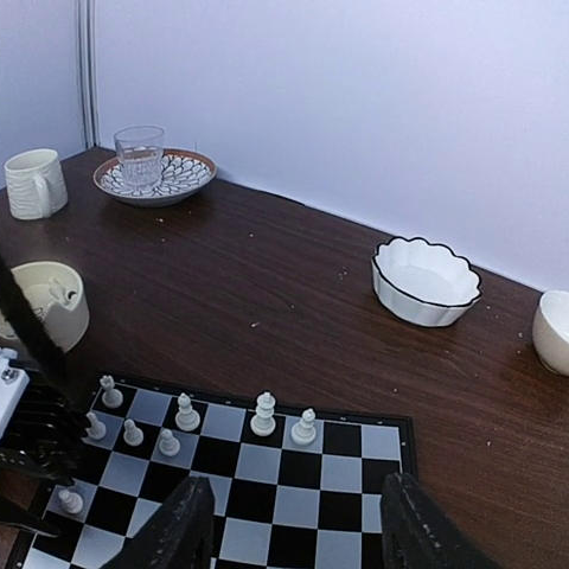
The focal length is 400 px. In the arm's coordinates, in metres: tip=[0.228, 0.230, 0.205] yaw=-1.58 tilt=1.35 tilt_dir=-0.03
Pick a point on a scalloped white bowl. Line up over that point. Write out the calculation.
Scalloped white bowl: pixel (429, 285)
Where the gripper would land: below the image
Error right in the image ≈ 0.192 m
Error up in the image ≈ 0.358 m
Image right, in the arm's axes = (cos(yaw), sin(yaw)) = (cos(-1.58), sin(-1.58)) = (-0.009, -1.000)
Image up, in the arm's axes = (-sin(yaw), cos(yaw)) = (1.000, -0.009)
Move = error right × image right + error up × image up = 0.192 × (-0.009, -1.000) + 0.358 × (1.000, -0.009) = (0.356, -0.195) m
Goal = tip + move = (0.228, 0.230) + (0.356, -0.195) = (0.584, 0.035) m
Length of the move = √(0.356² + (-0.195)²) = 0.406 m
Lined up already (within 0.02 m)? 0.406 ≥ 0.02, so no
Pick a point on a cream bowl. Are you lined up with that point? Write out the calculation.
Cream bowl: pixel (561, 343)
Where the gripper would land: below the image
Error right in the image ≈ 0.301 m
Error up in the image ≈ 0.212 m
Image right, in the arm's axes = (cos(yaw), sin(yaw)) = (cos(-1.58), sin(-1.58)) = (-0.009, -1.000)
Image up, in the arm's axes = (-sin(yaw), cos(yaw)) = (1.000, -0.009)
Move = error right × image right + error up × image up = 0.301 × (-0.009, -1.000) + 0.212 × (1.000, -0.009) = (0.209, -0.303) m
Goal = tip + move = (0.228, 0.230) + (0.209, -0.303) = (0.437, -0.073) m
Length of the move = √(0.209² + (-0.303)²) = 0.368 m
Lined up (within 0.02 m)? 0.368 ≥ 0.02, so no
